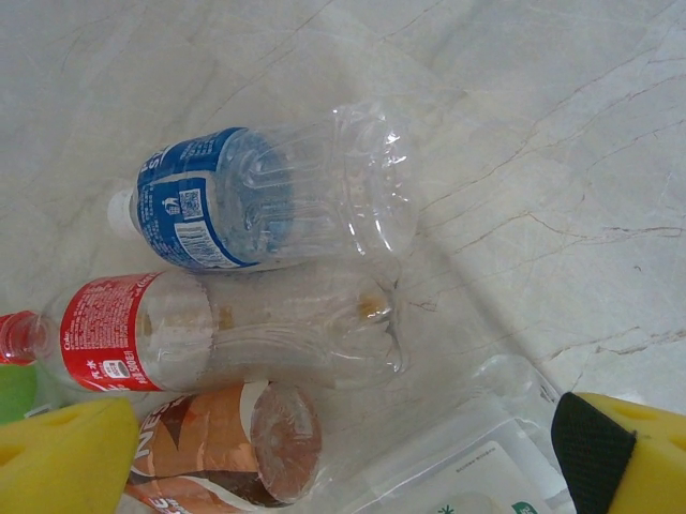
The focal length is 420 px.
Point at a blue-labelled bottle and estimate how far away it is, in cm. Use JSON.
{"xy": [258, 205], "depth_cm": 16.6}
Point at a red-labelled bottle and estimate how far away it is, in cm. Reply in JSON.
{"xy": [215, 333], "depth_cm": 20.1}
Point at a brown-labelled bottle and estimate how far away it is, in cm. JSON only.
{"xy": [226, 439], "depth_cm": 18.2}
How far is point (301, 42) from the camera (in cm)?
22.3
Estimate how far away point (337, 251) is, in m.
0.163
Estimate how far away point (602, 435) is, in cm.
7.7
